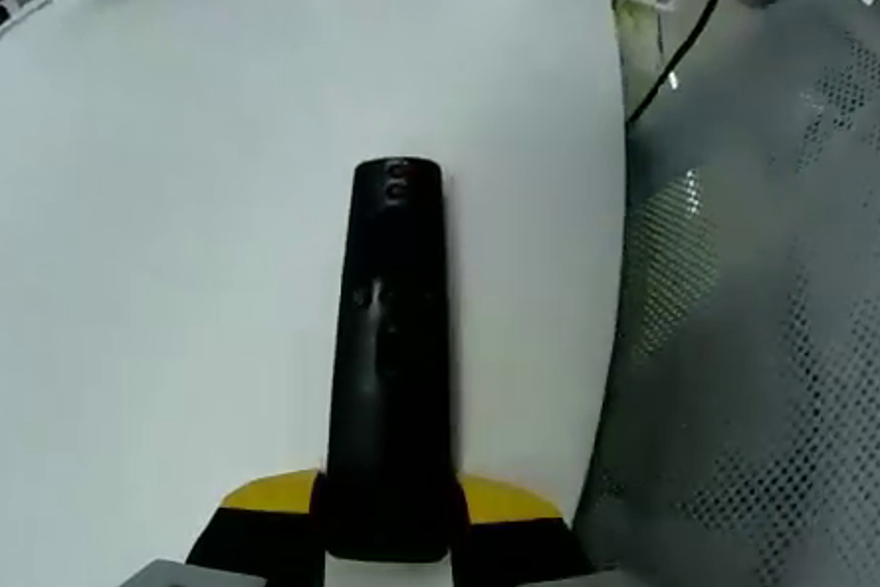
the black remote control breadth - 3.2 cm
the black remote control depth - 10.0 cm
